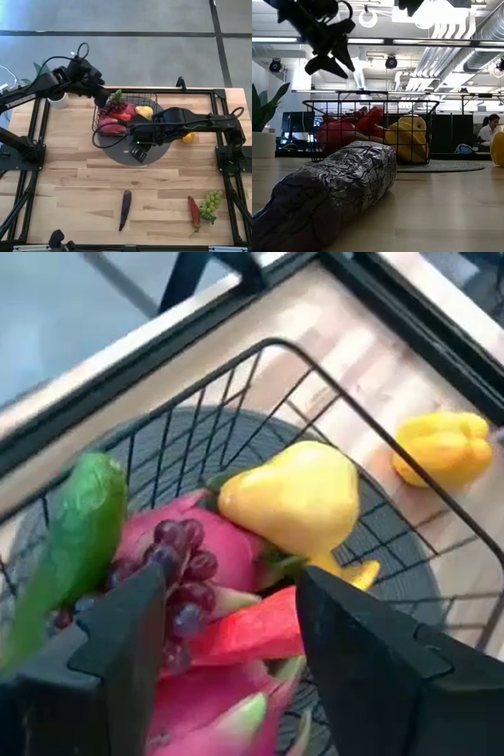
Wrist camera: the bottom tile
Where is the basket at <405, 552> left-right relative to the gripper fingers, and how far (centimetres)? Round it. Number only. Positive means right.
19

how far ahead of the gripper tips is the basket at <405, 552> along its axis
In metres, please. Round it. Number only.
0.29

